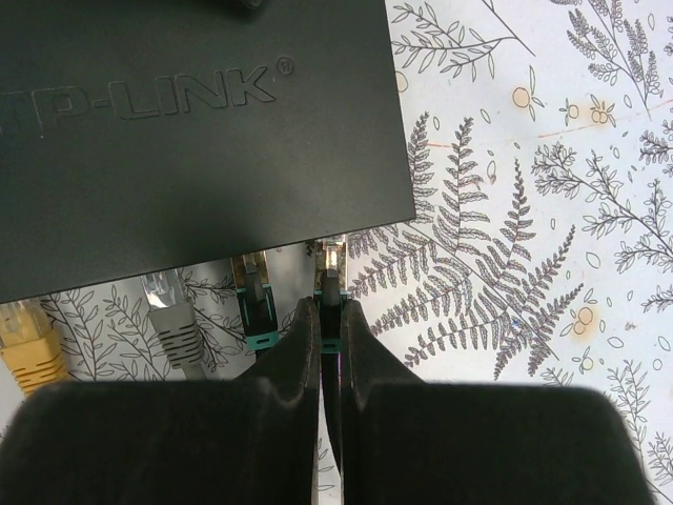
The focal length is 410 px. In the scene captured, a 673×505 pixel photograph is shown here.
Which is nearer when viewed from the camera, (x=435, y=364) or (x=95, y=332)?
(x=95, y=332)

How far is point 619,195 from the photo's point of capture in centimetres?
19.3

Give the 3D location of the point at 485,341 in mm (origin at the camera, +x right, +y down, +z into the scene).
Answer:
(66, 37, 183)

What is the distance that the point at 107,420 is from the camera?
1.30 inches

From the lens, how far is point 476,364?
0.184 meters

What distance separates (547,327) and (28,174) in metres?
0.205

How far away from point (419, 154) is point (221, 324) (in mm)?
101

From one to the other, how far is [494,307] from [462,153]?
0.069 metres

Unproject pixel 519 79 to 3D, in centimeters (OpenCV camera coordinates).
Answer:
(7.7, -7.5, 17.3)

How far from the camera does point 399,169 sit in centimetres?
13.5

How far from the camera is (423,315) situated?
174 millimetres

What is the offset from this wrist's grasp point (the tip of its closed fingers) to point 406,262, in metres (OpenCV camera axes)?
(0.030, -0.017, 0.020)

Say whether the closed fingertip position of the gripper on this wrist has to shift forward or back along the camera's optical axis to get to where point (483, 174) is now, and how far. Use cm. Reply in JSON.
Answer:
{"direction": "forward", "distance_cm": 2.4}

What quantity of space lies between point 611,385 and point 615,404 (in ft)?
0.037

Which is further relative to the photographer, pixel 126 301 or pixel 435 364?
pixel 435 364

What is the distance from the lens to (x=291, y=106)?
12.2 centimetres

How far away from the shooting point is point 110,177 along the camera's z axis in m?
0.111

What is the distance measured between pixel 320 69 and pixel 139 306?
10.1 centimetres

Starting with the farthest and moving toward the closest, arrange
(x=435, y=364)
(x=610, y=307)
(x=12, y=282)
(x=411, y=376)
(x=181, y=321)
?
(x=610, y=307) > (x=435, y=364) > (x=181, y=321) > (x=12, y=282) > (x=411, y=376)

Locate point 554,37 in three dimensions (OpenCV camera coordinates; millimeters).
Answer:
(93, -94, 175)

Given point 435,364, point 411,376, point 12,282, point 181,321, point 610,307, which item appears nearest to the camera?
point 411,376

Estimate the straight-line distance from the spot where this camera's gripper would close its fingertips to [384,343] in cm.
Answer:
3.5

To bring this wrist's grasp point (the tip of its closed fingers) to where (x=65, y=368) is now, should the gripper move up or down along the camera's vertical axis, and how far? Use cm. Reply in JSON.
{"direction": "down", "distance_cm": 1.9}

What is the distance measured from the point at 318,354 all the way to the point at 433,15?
0.140 meters

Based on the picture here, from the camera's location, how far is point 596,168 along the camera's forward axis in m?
0.188

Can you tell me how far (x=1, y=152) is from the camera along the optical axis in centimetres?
10.5
